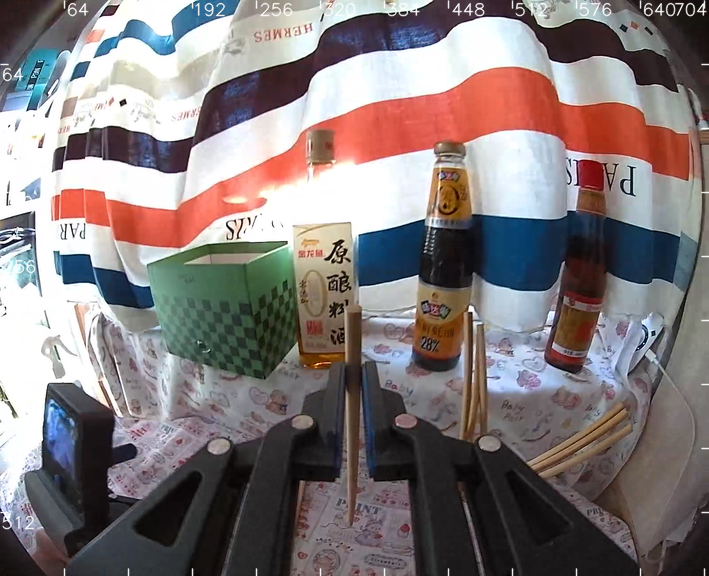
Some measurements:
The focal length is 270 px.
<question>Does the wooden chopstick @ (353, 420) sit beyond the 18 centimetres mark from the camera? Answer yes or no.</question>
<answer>No.</answer>
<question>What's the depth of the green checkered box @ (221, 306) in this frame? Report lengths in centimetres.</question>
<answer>About 25.5 centimetres.</answer>
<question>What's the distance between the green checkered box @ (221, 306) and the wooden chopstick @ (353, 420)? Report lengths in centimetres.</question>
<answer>About 19.5 centimetres.</answer>
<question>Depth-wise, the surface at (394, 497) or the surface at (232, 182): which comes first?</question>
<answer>The surface at (394, 497).</answer>
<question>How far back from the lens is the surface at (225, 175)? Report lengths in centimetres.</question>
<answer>About 29.8 centimetres.</answer>
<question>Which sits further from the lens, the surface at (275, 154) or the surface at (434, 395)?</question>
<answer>The surface at (275, 154).</answer>
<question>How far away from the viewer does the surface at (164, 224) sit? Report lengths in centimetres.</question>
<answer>About 34.9 centimetres.</answer>
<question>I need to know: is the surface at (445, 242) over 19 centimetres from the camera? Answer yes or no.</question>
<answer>Yes.</answer>
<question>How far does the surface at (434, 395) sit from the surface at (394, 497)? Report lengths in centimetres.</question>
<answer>About 14.7 centimetres.</answer>
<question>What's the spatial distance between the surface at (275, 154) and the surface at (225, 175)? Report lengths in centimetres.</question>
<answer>About 7.3 centimetres.</answer>
